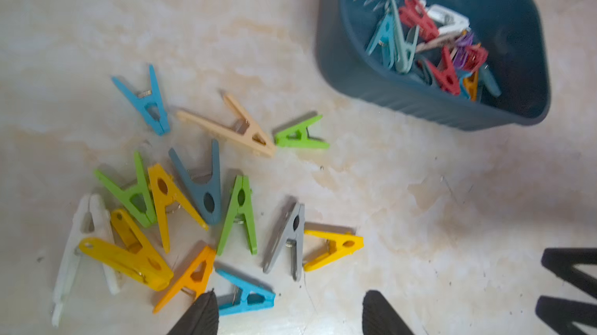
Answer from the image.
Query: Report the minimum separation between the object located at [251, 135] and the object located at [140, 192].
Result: approx. 3.8 cm
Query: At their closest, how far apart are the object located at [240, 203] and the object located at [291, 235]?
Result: approx. 1.0 cm
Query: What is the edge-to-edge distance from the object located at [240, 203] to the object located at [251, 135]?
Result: approx. 2.0 cm
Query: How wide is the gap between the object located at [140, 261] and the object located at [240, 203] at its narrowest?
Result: approx. 3.2 cm
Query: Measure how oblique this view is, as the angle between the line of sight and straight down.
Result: approx. 24°
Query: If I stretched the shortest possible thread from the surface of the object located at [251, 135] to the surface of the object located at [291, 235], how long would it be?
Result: approx. 4.0 cm
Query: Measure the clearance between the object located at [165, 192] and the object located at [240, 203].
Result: approx. 1.2 cm
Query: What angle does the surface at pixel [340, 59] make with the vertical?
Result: approx. 10°
